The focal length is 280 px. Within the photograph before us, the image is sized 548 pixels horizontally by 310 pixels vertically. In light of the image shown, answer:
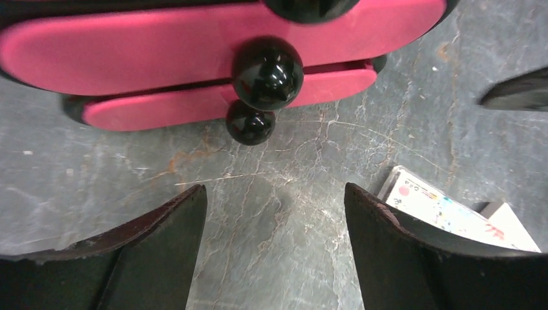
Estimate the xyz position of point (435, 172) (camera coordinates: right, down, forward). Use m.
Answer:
(0.134, 0.014, 0.236)

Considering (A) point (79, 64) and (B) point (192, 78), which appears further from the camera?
(B) point (192, 78)

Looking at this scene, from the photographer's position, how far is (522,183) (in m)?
0.254

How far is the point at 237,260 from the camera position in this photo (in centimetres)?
19.1

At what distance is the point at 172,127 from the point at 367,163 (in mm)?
150

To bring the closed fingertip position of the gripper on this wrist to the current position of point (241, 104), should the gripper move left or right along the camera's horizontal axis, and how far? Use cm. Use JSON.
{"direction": "left", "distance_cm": 1.9}

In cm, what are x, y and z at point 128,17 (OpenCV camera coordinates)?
(-4.9, -4.6, 9.2)

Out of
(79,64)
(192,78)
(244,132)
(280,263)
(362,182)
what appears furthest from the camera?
(362,182)

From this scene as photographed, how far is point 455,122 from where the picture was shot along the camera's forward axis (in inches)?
9.82

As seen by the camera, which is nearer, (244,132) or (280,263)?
(244,132)

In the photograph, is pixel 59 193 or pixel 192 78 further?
pixel 59 193

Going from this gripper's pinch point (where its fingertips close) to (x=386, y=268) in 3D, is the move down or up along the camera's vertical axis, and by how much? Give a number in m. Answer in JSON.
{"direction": "down", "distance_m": 0.019}

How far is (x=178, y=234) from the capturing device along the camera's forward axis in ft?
0.344

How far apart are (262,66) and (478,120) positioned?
24.1 cm

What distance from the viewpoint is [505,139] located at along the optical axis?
258 mm

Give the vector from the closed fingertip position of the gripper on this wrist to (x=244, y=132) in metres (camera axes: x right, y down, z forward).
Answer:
(-0.018, -0.032, 0.014)

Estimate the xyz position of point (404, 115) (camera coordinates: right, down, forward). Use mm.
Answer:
(108, -34, 239)

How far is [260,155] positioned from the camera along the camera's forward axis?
206 millimetres

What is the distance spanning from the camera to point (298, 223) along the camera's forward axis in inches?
8.02

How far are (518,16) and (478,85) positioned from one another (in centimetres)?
10.4

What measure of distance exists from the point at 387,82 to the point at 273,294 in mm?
192

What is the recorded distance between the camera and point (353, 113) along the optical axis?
229mm

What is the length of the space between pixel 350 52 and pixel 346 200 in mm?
76

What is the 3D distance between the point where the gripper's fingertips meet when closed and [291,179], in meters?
0.060

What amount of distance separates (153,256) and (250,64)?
0.075 meters

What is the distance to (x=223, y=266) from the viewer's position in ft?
0.617

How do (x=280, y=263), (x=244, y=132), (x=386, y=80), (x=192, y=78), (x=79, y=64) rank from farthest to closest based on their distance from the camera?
1. (x=386, y=80)
2. (x=280, y=263)
3. (x=244, y=132)
4. (x=192, y=78)
5. (x=79, y=64)
